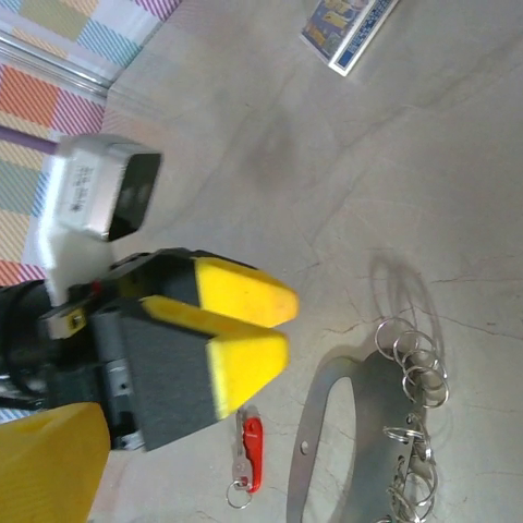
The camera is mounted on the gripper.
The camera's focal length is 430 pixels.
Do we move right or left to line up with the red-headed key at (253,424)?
left

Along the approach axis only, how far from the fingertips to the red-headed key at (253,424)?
15.3 centimetres

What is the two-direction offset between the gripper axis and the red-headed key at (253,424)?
left: 4.4 centimetres and down: 16.4 centimetres

